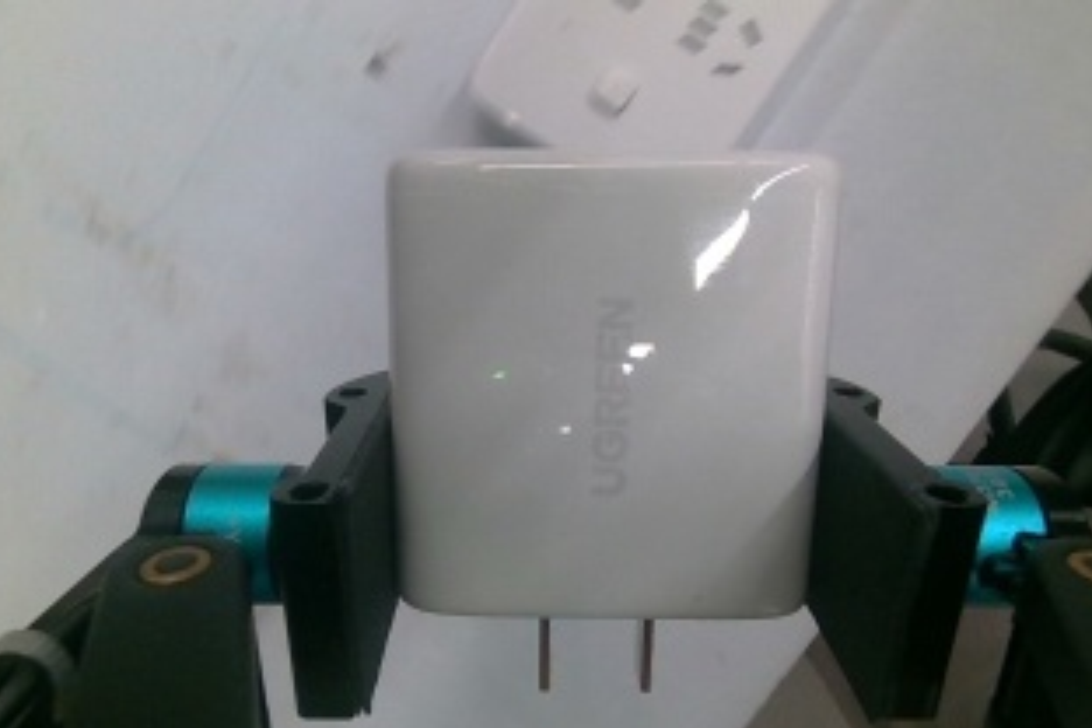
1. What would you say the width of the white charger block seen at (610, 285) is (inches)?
2.0
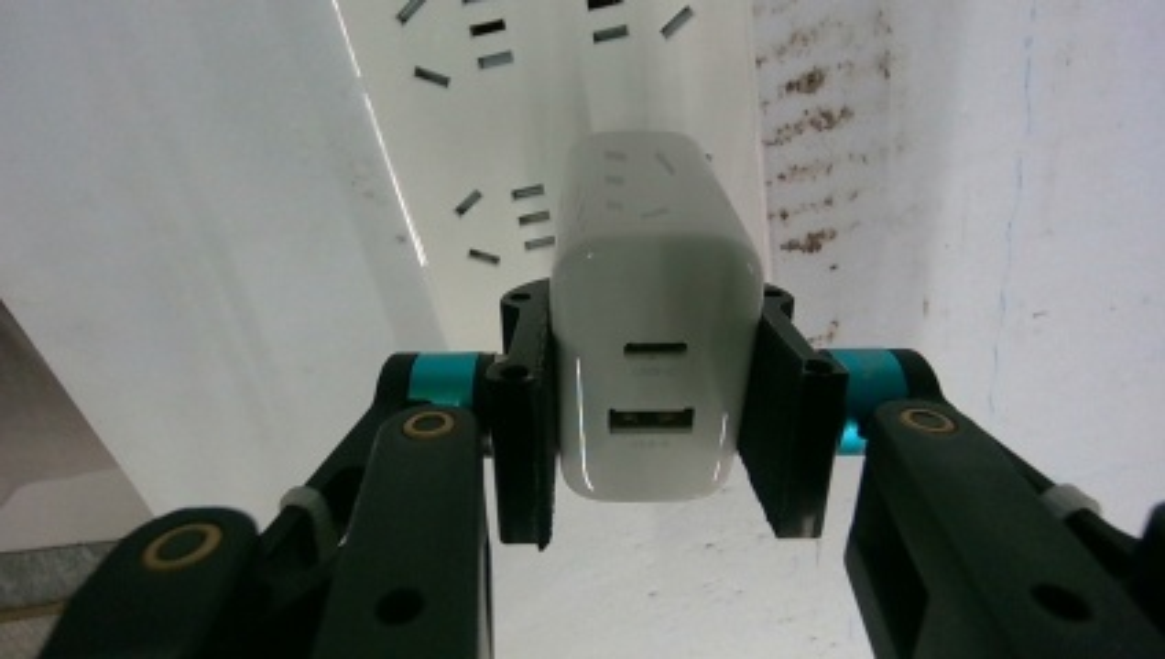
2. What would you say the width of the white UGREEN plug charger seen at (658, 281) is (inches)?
1.2
